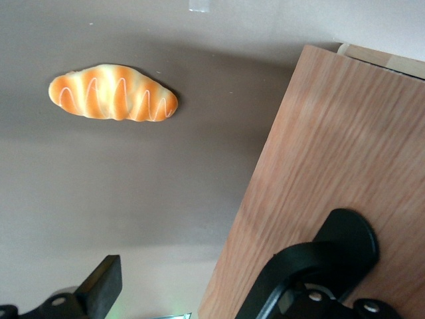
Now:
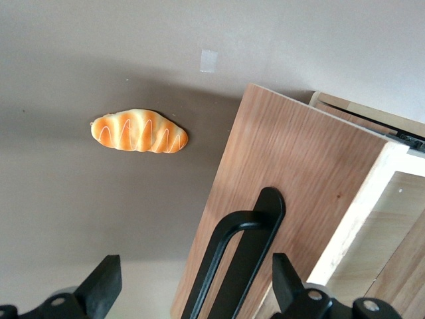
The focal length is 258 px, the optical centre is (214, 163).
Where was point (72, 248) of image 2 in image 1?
[54, 228]
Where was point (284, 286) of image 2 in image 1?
on the gripper
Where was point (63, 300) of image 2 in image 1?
on the gripper
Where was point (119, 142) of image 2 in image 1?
[86, 108]
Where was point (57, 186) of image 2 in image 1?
[23, 161]
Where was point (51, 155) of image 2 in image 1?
[8, 124]
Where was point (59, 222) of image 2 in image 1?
[34, 202]
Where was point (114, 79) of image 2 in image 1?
[73, 22]
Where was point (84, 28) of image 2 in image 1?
out of view
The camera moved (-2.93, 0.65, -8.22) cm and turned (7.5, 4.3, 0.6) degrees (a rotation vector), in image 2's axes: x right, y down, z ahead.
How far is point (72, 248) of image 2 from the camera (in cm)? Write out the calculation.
Same point in image 1: (54, 228)
Lens distortion: small
Corrected for the turn = (54, 228) rotated by (-7.5, -4.3, -0.6) degrees = (19, 272)
Disparity in x = 19 - 72 = -53 px
Pixels from centre = 19 - 214 = -195 px
Depth = (focal length * move right - pixels from centre * move ahead) / disparity = (258 * (-2.93) - (-195) * (-8.22)) / (-53) = (-755.94 - 1602.9) / (-53) = -2358.84 / (-53) = 44.5 cm
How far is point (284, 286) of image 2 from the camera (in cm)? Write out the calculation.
Same point in image 1: it moves with the camera, so can't triangulate
Estimated depth ≈ 11.9 cm
